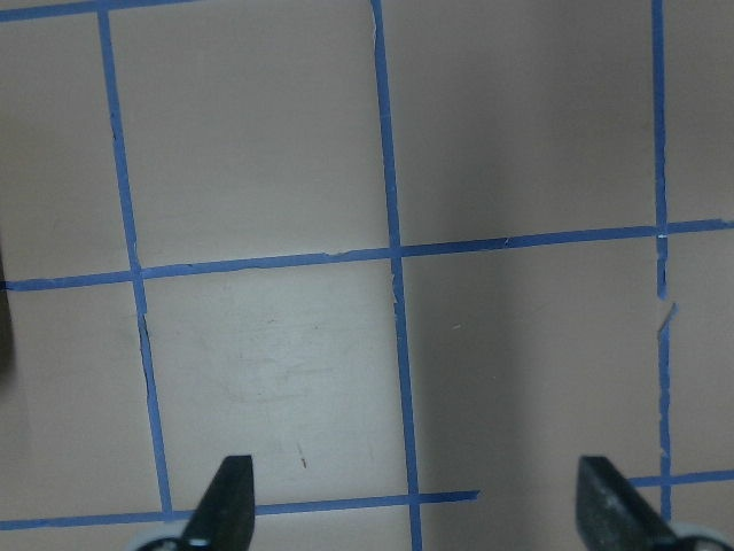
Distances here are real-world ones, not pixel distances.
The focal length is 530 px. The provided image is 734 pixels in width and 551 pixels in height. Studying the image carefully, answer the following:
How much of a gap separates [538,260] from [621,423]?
0.174m

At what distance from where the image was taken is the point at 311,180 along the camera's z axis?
47.5 cm

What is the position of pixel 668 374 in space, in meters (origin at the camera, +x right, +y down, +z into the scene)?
(0.274, 0.093, 0.490)

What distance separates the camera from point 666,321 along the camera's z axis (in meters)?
0.484

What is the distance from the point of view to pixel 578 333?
487 mm

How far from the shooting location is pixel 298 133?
47.1 cm

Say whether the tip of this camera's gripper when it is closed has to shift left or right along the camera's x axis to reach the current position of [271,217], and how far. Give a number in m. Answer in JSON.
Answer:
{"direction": "left", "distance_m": 0.103}

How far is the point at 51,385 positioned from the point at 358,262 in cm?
31.5

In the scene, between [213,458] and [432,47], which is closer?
[432,47]

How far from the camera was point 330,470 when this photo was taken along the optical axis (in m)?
0.507

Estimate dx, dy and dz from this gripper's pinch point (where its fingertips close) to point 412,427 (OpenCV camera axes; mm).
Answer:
(26, 86, 340)

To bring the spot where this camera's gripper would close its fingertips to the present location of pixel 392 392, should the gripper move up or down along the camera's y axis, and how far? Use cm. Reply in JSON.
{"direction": "down", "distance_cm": 5.2}

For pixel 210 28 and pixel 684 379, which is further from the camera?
pixel 684 379

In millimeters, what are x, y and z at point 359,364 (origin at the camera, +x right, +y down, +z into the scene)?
(-12, 84, 495)

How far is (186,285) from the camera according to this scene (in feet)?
1.603

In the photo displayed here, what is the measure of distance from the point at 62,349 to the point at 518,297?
428mm

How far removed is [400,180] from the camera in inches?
18.66

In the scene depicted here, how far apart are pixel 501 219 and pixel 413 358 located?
0.150 m

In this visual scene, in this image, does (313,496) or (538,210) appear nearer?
(538,210)

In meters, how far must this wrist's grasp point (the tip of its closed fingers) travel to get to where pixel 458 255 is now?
0.336

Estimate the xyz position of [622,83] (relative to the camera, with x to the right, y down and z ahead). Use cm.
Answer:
(21.7, -16.6, 46.0)

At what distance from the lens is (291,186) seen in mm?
476

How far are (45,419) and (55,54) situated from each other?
0.337 m

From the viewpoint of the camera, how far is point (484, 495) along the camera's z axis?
0.508m

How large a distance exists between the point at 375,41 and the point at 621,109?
22.2 cm
